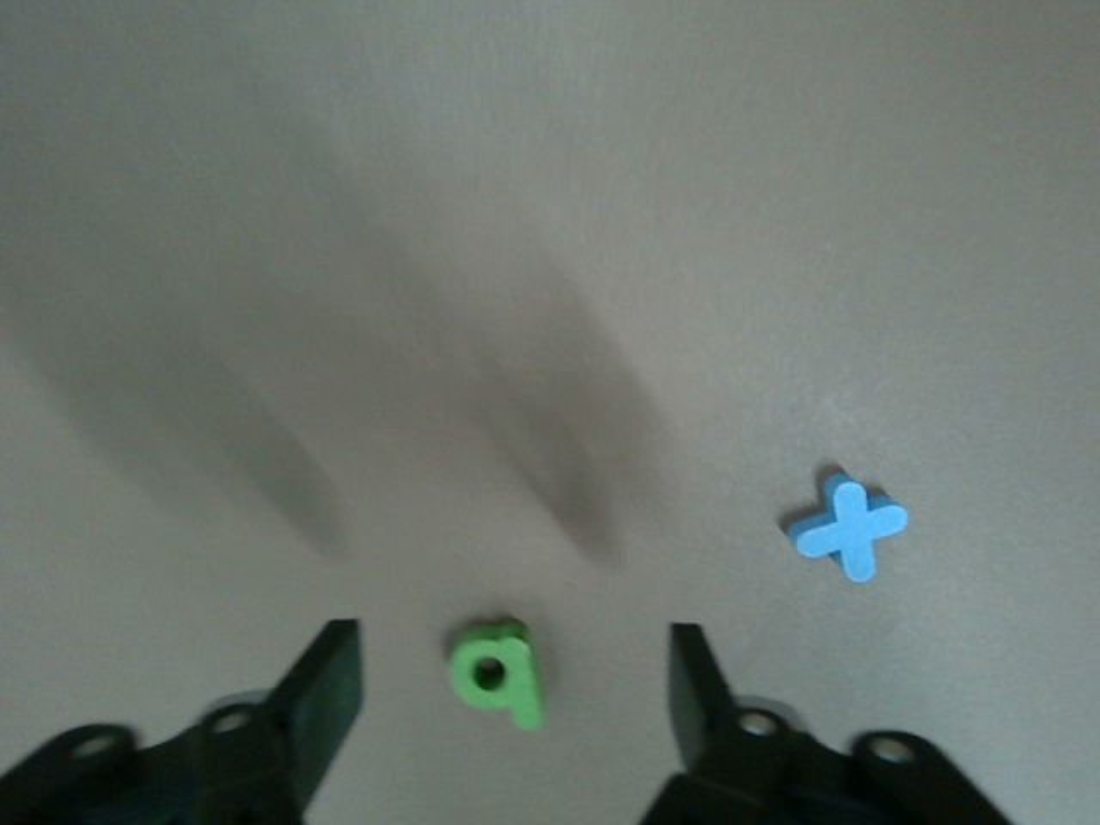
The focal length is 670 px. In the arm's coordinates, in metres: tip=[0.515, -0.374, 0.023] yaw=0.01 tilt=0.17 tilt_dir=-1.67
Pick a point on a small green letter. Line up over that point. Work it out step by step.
Small green letter: pixel (494, 678)
Spot straight below the gripper: (521, 606)
Offset right in the image ≈ -0.009 m
Offset up in the image ≈ -0.024 m
Image right, in the arm's axes = (cos(yaw), sin(yaw)) = (cos(0.01), sin(0.01)) = (1.000, 0.010)
Image up, in the arm's axes = (-sin(yaw), cos(yaw)) = (-0.010, 1.000)
Move = offset right × image right + offset up × image up = -0.009 × (1.000, 0.010) + (-0.024) × (-0.010, 1.000) = (-0.009, -0.024) m
Goal = tip + move = (0.515, -0.374) + (-0.009, -0.024) = (0.506, -0.398) m
Distance to move = √((-0.009)² + (-0.024)²) = 0.026 m
Lined up to begin with (within 0.02 m)? 0.026 ≥ 0.02, so no
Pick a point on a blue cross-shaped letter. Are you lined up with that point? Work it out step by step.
Blue cross-shaped letter: pixel (846, 531)
Spot straight below the gripper: (521, 606)
Offset right in the image ≈ 0.088 m
Offset up in the image ≈ 0.026 m
Image right, in the arm's axes = (cos(yaw), sin(yaw)) = (cos(0.01), sin(0.01)) = (1.000, 0.010)
Image up, in the arm's axes = (-sin(yaw), cos(yaw)) = (-0.010, 1.000)
Move = offset right × image right + offset up × image up = 0.088 × (1.000, 0.010) + 0.026 × (-0.010, 1.000) = (0.088, 0.027) m
Goal = tip + move = (0.515, -0.374) + (0.088, 0.027) = (0.603, -0.347) m
Distance to move = √(0.088² + 0.027²) = 0.092 m
Lined up (within 0.02 m)? 0.092 ≥ 0.02, so no
